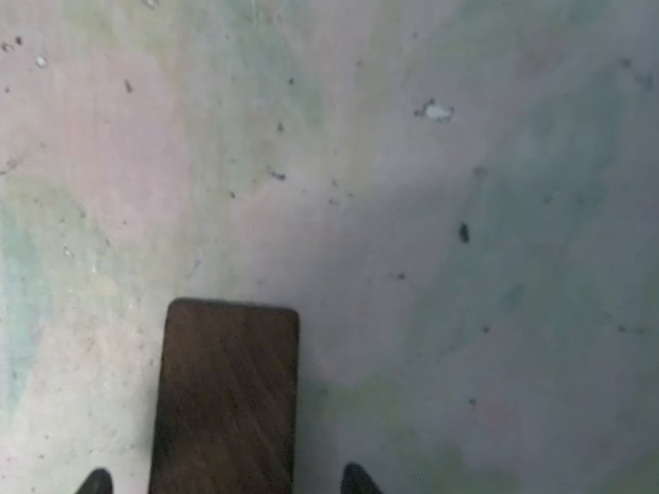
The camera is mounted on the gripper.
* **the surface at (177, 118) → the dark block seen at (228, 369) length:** 5 cm
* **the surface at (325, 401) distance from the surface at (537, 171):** 6 cm
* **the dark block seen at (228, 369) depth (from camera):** 9 cm
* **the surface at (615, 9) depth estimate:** 9 cm
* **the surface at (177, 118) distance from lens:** 9 cm
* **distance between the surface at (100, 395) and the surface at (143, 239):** 4 cm
